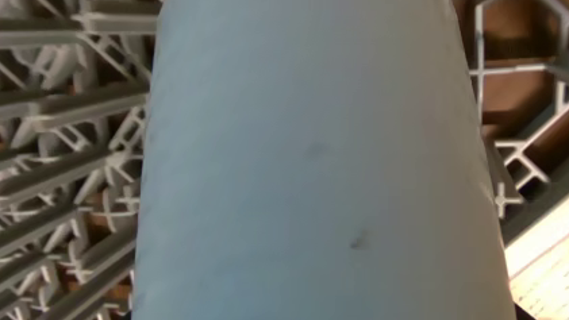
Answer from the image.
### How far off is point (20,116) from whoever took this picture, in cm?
28.0cm from the camera.

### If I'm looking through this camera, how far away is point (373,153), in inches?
I'd estimate 2.6in.

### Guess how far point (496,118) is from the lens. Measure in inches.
It's roughly 8.6in from the lens.

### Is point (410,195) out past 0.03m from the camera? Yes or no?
yes

